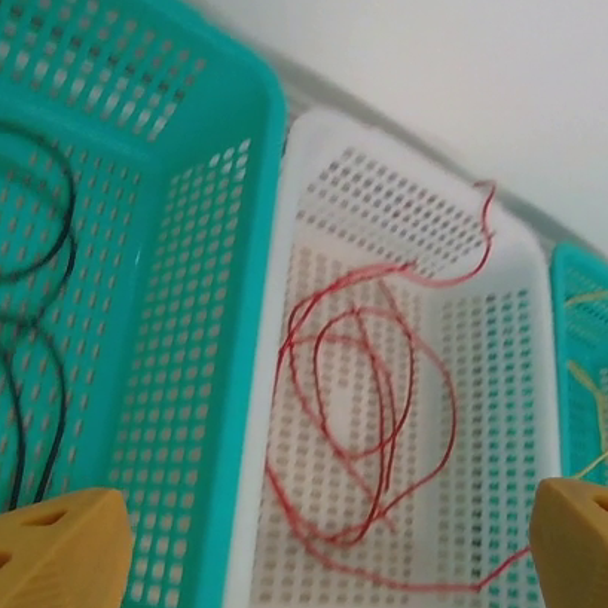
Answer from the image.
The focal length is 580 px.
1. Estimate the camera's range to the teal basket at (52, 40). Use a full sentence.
In this image, the depth of the teal basket at (52, 40) is roughly 325 mm.
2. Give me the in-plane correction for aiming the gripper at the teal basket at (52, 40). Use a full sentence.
The sideways and vertical offset from the gripper's axis to the teal basket at (52, 40) is 154 mm to the left and 59 mm up.
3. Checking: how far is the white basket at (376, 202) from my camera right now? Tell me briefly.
The depth of the white basket at (376, 202) is 447 mm.
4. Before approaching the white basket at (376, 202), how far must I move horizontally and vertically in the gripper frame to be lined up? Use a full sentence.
It's 40 mm to the right and 60 mm down in the gripper's frame.
